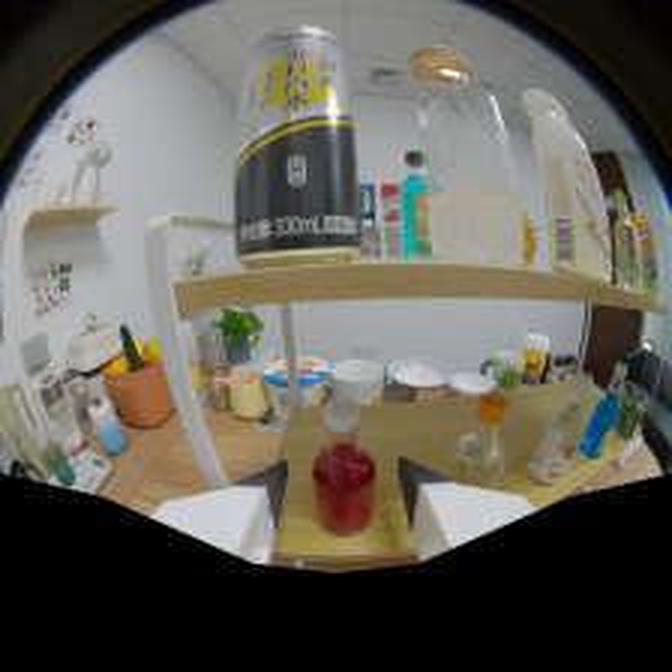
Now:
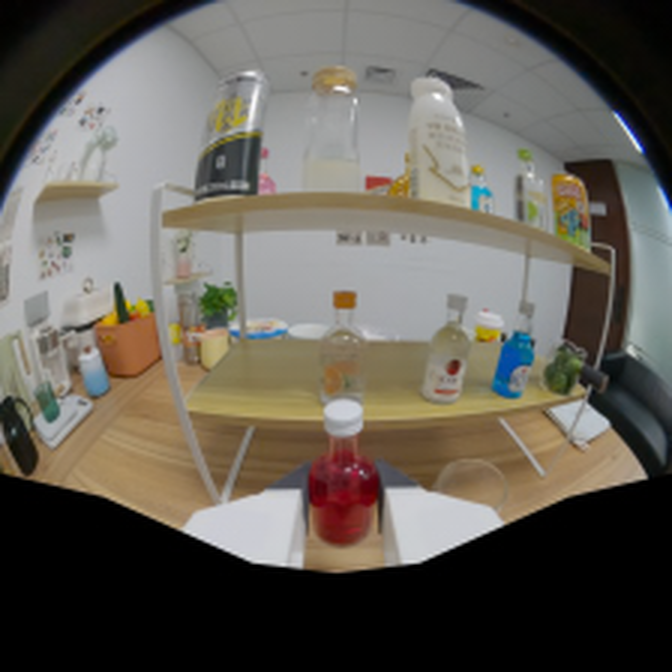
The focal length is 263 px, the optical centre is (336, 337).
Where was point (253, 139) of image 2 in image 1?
[346, 134]
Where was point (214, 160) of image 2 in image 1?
[280, 166]
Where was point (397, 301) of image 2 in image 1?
[422, 313]
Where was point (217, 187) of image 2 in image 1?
[293, 227]
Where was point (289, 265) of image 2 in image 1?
hidden
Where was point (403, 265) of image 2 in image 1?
hidden
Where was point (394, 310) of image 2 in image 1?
[419, 323]
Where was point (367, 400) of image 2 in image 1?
hidden
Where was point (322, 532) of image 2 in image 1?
on the gripper
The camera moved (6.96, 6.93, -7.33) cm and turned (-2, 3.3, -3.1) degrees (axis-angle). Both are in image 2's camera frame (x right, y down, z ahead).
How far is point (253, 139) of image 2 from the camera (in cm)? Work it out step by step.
In image 1: (346, 134)
Lens distortion: too large to triangulate
Depth by eye: about 15.4 cm
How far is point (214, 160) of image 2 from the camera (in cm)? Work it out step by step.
In image 1: (280, 166)
Lens distortion: too large to triangulate
Depth by eye: about 14.6 cm
